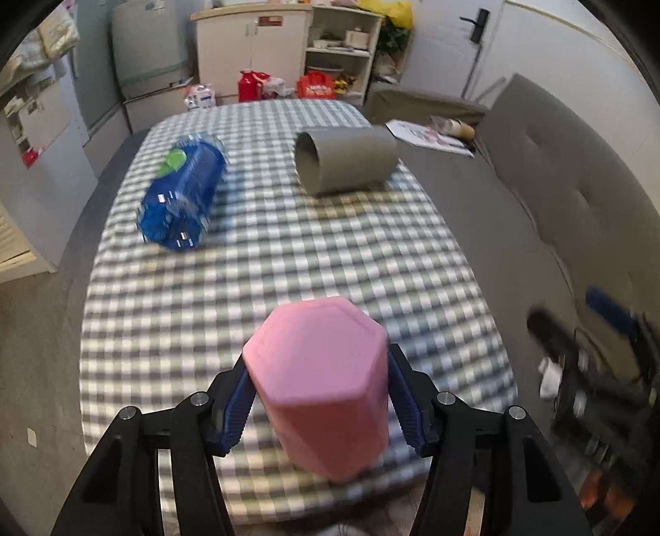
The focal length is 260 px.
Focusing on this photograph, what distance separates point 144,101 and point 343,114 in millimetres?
1706

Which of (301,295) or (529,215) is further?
(529,215)

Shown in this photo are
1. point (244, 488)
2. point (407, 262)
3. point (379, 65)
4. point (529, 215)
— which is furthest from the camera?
point (379, 65)

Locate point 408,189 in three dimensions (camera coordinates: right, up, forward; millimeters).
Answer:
(97, 97, 298)

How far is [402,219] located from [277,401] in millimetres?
234

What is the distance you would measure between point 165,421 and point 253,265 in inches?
6.38

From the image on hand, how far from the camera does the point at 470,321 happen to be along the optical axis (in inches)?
8.15

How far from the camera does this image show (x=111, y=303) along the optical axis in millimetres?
169

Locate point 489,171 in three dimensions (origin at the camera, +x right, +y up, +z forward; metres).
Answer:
(0.631, 0.392, 0.829)

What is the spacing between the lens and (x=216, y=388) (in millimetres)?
77

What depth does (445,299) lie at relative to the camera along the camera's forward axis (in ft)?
0.715

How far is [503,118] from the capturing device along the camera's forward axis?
74.4cm

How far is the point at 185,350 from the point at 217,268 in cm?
7.6

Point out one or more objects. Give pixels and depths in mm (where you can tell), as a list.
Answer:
- checked table [289,248]: 228 mm
- blue water bottle [184,194]
- grey cylinder [344,160]: 231 mm
- pink hexagonal cup [323,374]: 84 mm

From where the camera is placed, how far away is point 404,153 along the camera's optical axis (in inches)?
29.85

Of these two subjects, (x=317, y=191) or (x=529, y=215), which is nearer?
(x=317, y=191)

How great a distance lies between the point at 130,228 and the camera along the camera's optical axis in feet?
0.708

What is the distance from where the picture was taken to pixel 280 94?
4.331 ft
